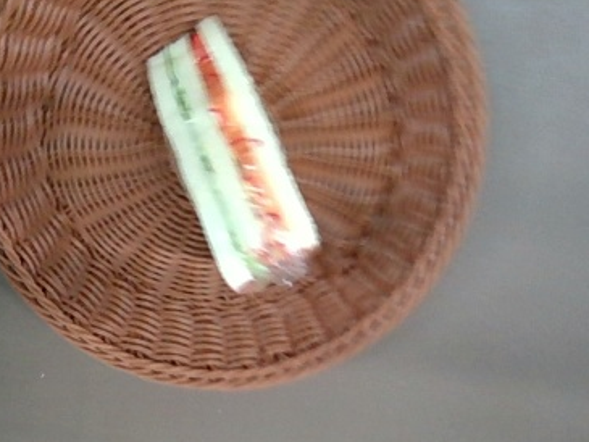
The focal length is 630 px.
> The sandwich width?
Around 0.053 m
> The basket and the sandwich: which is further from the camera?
The basket
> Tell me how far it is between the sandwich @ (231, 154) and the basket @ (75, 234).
Around 0.146 m
